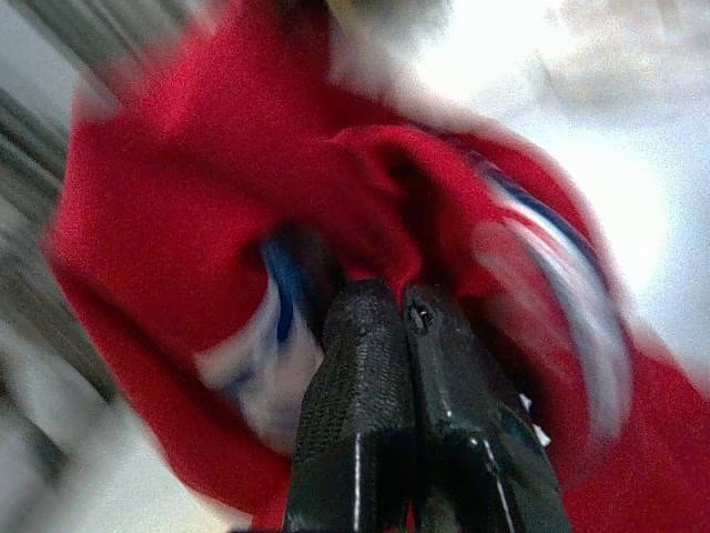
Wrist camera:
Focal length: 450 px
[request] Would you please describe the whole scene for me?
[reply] A black two-fingered gripper reaches up from the bottom of the view into a bunched-up piece of cloth, which is mostly red with some white and blue areas. The background is pale, with grey stripes on the left, and much of the image is blurred.
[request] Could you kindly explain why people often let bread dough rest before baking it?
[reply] Resting gives the yeast time to produce gas, so the dough rises and the bread turns out lighter.
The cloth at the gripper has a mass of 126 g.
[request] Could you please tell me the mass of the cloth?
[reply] 126 g
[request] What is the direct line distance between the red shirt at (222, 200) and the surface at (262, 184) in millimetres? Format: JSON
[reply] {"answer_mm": 8}
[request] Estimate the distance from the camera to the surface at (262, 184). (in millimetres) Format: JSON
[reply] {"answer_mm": 85}
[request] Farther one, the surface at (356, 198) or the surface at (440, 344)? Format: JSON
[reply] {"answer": "surface at (356, 198)"}
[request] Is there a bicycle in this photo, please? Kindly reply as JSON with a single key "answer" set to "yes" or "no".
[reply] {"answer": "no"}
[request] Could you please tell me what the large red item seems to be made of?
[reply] Soft woven or knit fabric
